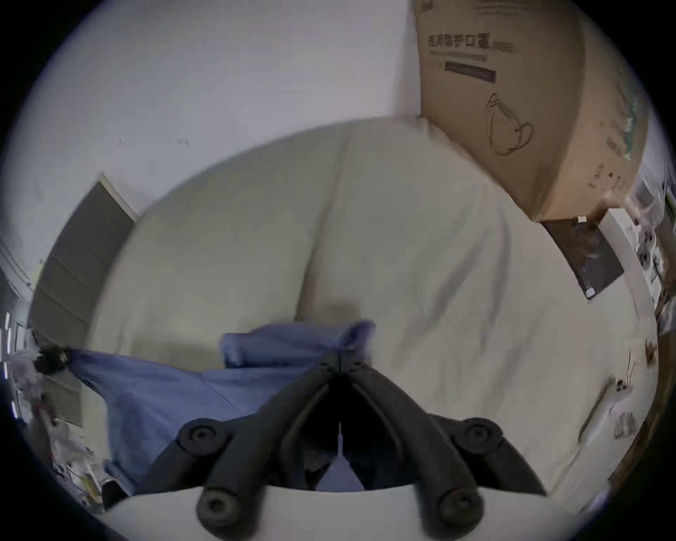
Along the camera's viewing axis, the surface at 494,244 is twenty-two centimetres out.
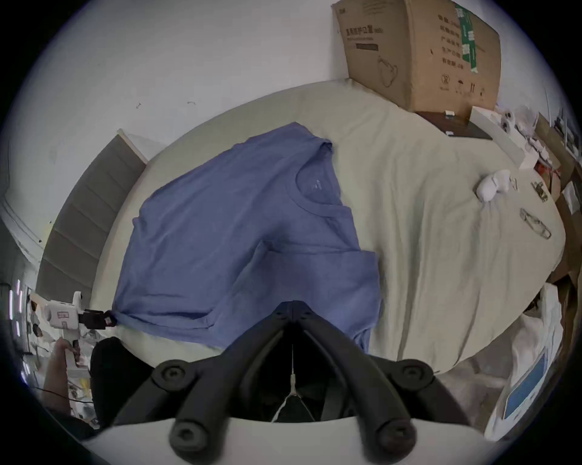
Along the camera's viewing axis, the surface at 244,261 is twenty-five centimetres out.
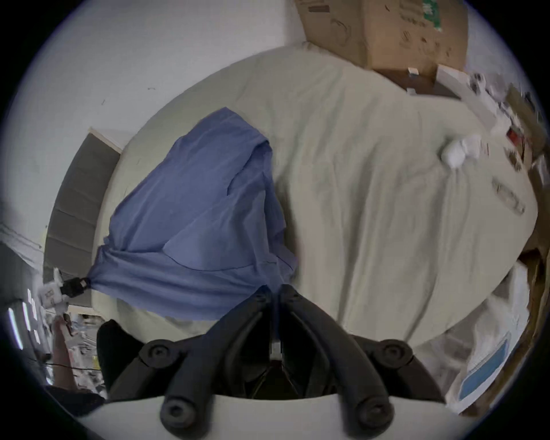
Along the camera's viewing axis, the surface at 381,130 is twenty-one centimetres out.
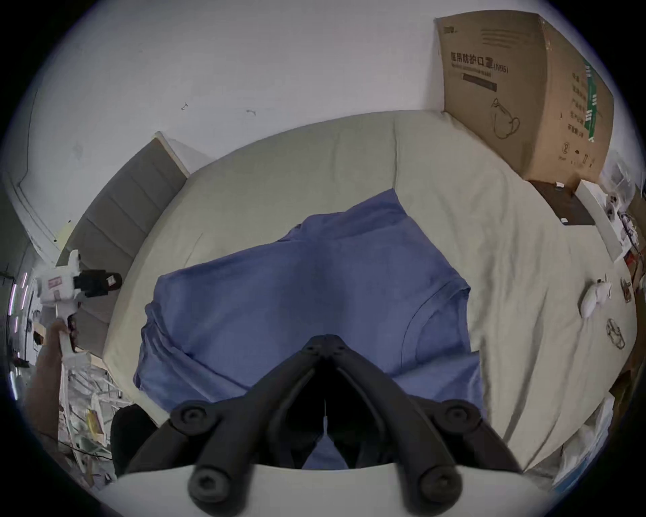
Along the camera's viewing axis, the surface at 266,124 is seventy-six centimetres out.
